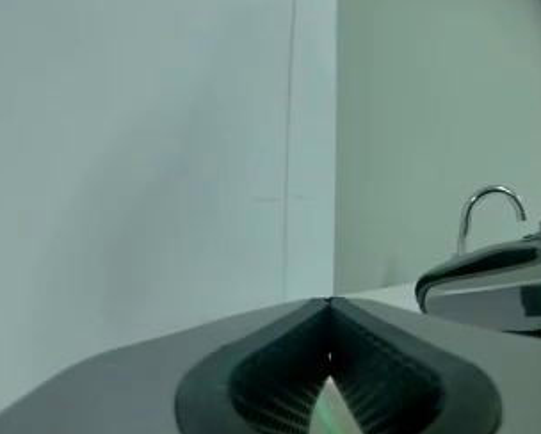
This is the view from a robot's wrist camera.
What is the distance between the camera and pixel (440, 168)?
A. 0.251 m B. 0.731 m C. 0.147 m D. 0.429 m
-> B.
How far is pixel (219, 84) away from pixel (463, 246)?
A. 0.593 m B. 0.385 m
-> A.
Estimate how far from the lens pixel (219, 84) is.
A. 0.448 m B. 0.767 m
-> A.
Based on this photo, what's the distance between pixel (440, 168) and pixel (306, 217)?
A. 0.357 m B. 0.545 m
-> B.
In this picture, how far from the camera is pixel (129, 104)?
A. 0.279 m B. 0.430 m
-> B.
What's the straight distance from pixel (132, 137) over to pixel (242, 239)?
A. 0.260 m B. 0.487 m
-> A.
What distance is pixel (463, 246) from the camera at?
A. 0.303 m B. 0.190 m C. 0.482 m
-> C.
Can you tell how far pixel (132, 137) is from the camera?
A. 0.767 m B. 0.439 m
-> B.
